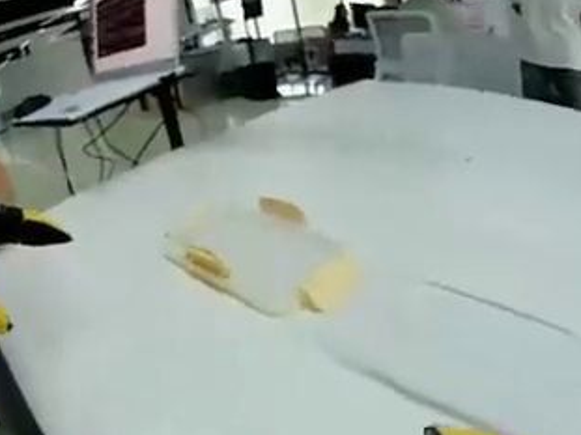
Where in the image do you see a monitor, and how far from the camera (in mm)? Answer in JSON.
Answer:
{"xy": [131, 17], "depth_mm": 736}

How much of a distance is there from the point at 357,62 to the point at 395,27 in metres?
2.42

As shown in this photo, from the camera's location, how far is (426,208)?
0.42m

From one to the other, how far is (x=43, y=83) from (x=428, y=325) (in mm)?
5618

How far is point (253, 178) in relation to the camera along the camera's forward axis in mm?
546

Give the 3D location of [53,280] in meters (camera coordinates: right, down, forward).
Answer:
(-0.250, 0.066, 0.364)

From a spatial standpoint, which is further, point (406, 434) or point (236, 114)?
point (236, 114)

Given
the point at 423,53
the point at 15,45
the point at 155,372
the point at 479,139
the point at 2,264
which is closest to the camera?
the point at 155,372

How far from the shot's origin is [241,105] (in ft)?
15.42

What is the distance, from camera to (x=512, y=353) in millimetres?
233

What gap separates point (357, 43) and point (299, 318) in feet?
15.21

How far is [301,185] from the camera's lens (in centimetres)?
50.3

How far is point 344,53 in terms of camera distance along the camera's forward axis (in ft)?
14.73

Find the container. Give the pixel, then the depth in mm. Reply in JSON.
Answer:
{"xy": [260, 254], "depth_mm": 367}

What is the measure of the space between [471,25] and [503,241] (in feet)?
10.13

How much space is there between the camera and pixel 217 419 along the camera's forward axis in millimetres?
213

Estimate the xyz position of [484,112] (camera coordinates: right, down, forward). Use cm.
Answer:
(43.9, -23.3, 78.5)

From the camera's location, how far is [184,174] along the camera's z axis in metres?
0.60

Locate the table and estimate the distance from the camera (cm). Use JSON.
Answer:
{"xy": [522, 305], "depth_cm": 27.3}
